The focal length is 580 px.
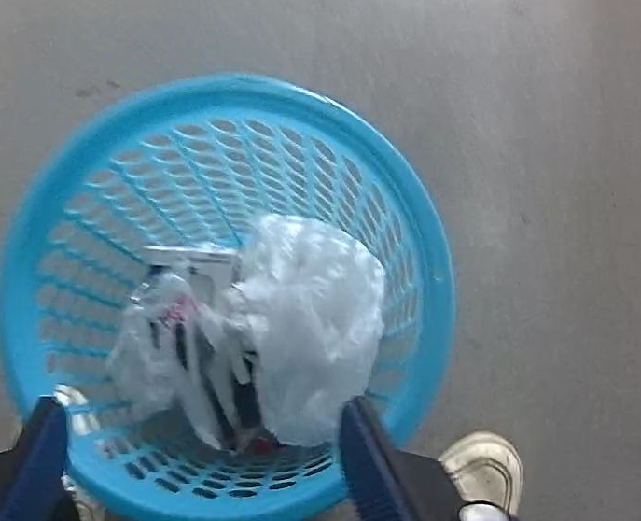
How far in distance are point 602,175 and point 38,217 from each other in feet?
1.875

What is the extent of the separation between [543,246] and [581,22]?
1.018 feet

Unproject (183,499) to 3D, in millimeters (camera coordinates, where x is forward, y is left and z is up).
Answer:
(306, 75, -140)

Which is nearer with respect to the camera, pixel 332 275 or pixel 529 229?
pixel 332 275

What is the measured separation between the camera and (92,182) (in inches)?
14.49

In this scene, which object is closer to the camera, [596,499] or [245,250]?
[245,250]

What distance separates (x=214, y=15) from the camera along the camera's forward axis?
664 millimetres

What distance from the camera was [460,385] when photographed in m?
0.550

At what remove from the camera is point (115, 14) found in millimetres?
676

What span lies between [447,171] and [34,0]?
2.022 feet

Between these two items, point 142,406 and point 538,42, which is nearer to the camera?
point 142,406

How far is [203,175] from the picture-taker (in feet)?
1.424

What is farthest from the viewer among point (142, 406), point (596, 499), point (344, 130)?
point (596, 499)

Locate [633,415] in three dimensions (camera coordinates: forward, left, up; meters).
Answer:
(0.532, -0.342, -0.158)

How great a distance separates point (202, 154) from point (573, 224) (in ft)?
1.328

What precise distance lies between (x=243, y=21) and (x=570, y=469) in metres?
0.628

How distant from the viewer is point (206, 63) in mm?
648

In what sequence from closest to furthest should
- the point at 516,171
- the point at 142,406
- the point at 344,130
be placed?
the point at 344,130 < the point at 142,406 < the point at 516,171

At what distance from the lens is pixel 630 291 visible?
1.844 feet

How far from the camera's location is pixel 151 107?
35.6cm

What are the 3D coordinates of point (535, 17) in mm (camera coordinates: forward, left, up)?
(644, -284, 300)

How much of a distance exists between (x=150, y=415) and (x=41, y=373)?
111 millimetres

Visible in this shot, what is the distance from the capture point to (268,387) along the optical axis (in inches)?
14.17
